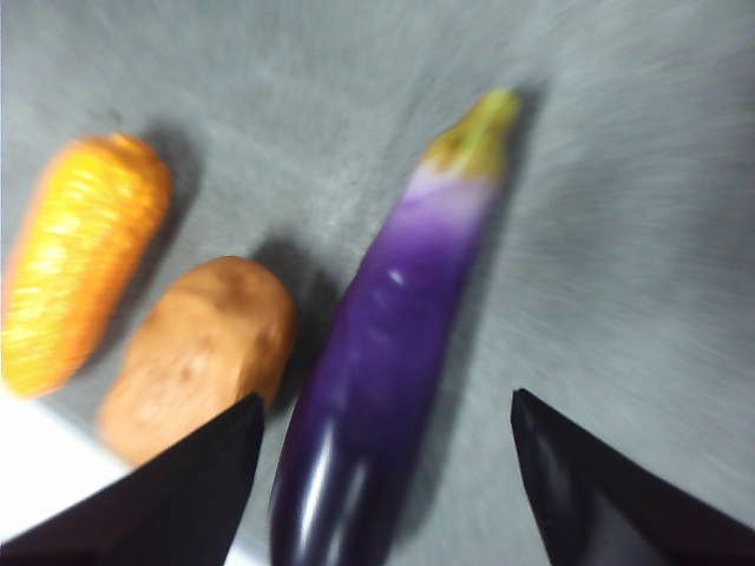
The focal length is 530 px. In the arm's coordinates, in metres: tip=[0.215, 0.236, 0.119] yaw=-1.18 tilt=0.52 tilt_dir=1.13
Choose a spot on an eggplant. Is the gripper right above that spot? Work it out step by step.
Eggplant: pixel (389, 355)
Spot straight below the gripper: (472, 357)
Offset right in the picture ~ -0.018 m
Offset up in the picture ~ 0.005 m
Picture right, in the arm's axes = (cos(yaw), sin(yaw)) = (cos(-1.18), sin(-1.18)) = (0.381, -0.925)
Picture up, in the arm's axes = (-sin(yaw), cos(yaw)) = (0.925, 0.381)
Move = offset right * picture right + offset up * picture up = -0.018 * (0.381, -0.925) + 0.005 * (0.925, 0.381) = (-0.002, 0.019) m
Goal = tip + move = (0.215, 0.236) + (-0.002, 0.019) = (0.213, 0.255) m
Length of the move = sqrt((-0.002)**2 + 0.019**2) = 0.019 m
Lined up (within 0.02 m)? 0.019 < 0.02, so yes
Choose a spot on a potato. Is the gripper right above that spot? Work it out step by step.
Potato: pixel (207, 355)
Spot straight below the gripper: (472, 357)
Offset right in the picture ~ -0.086 m
Offset up in the picture ~ 0.002 m
Picture right, in the arm's axes = (cos(yaw), sin(yaw)) = (cos(-1.18), sin(-1.18)) = (0.381, -0.925)
Picture up, in the arm's axes = (-sin(yaw), cos(yaw)) = (0.925, 0.381)
Move = offset right * picture right + offset up * picture up = -0.086 * (0.381, -0.925) + 0.002 * (0.925, 0.381) = (-0.031, 0.080) m
Goal = tip + move = (0.215, 0.236) + (-0.031, 0.080) = (0.184, 0.316) m
Length of the move = sqrt((-0.031)**2 + 0.080**2) = 0.086 m
Lined up (within 0.02 m)? 0.086 >= 0.02, so no
